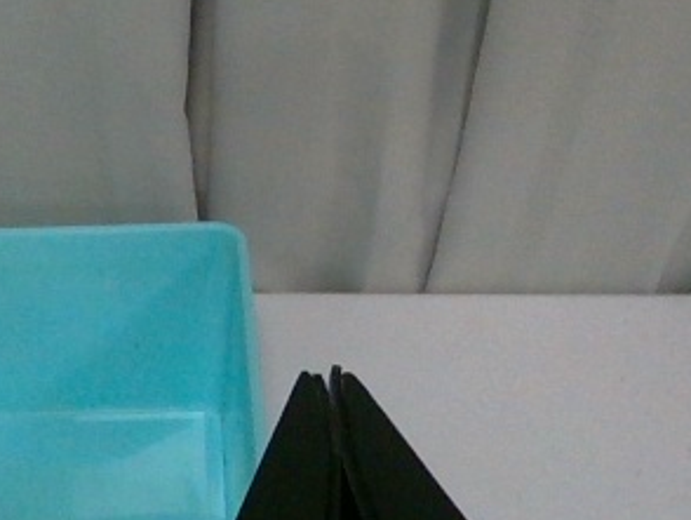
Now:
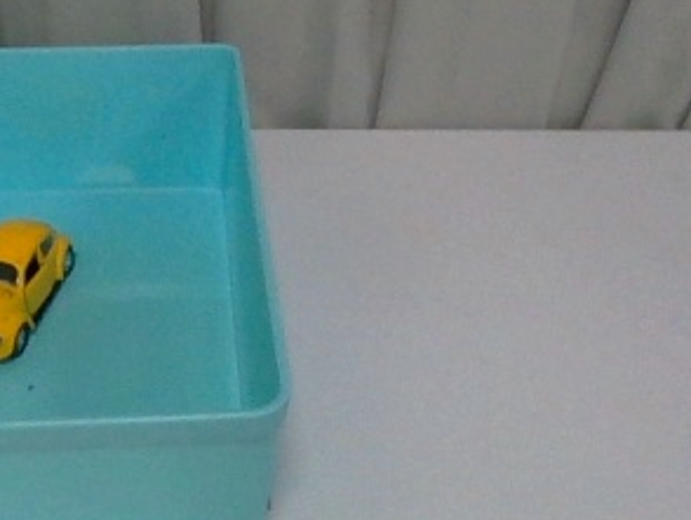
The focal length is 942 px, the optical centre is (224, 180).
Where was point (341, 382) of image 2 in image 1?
hidden
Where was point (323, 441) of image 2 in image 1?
hidden
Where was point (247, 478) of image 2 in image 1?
out of view
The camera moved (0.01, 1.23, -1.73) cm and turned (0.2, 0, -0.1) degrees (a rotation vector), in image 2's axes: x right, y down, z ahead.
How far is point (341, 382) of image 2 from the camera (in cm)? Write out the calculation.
Same point in image 1: hidden, so can't triangulate
Depth by eye ≈ 46.6 cm
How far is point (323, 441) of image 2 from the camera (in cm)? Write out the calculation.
Same point in image 1: hidden, so can't triangulate
Depth by eye ≈ 43.4 cm
